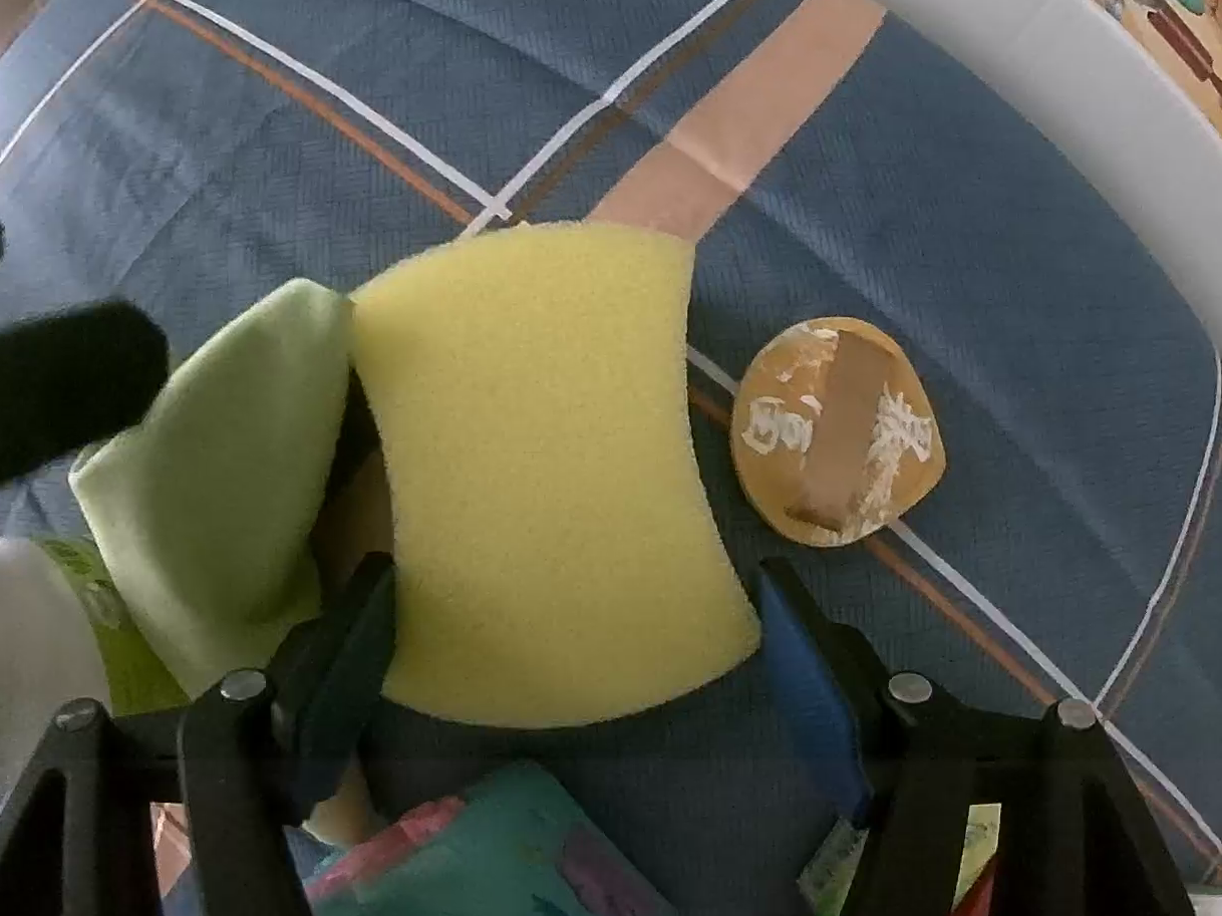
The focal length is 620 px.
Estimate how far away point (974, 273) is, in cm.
14.6
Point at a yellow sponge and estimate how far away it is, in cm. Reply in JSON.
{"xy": [567, 586], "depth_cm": 10.6}
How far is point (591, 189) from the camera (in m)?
0.15
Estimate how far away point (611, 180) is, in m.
0.15
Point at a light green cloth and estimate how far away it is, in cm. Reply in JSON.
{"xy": [199, 505], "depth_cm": 10.1}
